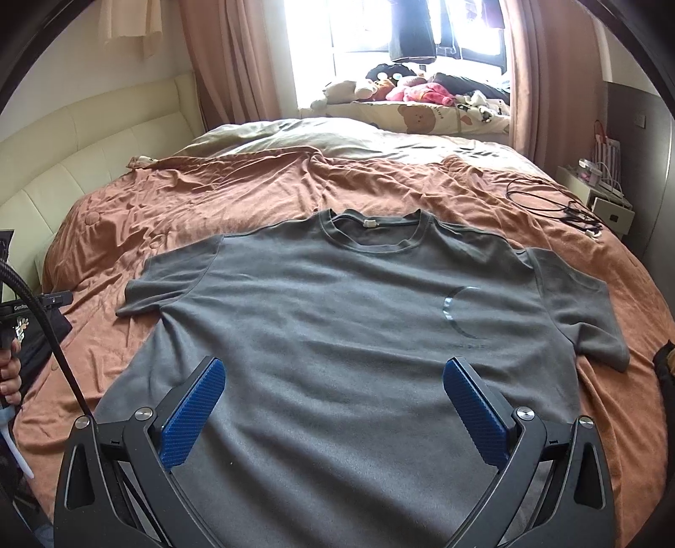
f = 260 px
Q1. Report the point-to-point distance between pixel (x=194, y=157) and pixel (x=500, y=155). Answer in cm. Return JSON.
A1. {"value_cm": 130.2}

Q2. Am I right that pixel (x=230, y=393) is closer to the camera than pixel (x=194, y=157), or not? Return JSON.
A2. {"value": true}

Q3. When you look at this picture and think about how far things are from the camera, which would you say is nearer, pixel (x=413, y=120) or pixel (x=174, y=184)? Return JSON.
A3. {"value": "pixel (x=174, y=184)"}

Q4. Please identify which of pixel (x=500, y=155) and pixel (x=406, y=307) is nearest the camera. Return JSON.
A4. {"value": "pixel (x=406, y=307)"}

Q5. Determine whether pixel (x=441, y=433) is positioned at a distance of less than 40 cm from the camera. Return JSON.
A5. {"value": true}

